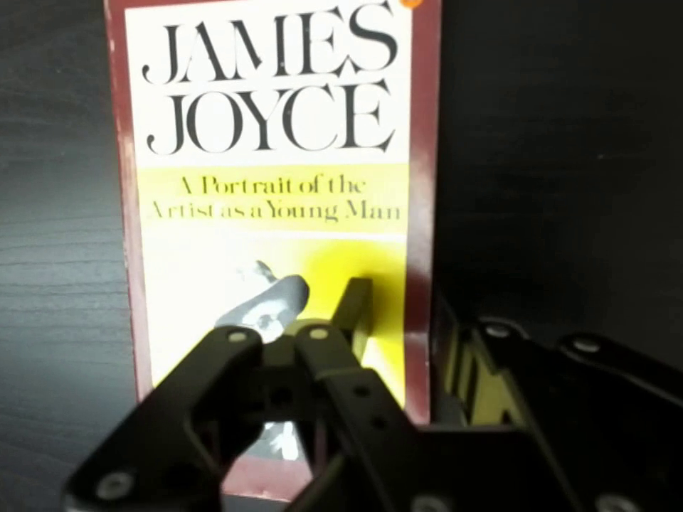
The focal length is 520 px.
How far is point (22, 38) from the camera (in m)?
0.197
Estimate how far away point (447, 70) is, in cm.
16.3
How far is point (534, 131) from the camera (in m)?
0.160
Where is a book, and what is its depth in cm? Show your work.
Pixel: (275, 93)
Endpoints: (123, 211), (433, 211)
Apparent span = 433 - 123 = 310 px
Physical span ≈ 11.1 cm
Depth = focal length × physical span / apparent span = 520 × 11.1 / 310 = 18.6 cm
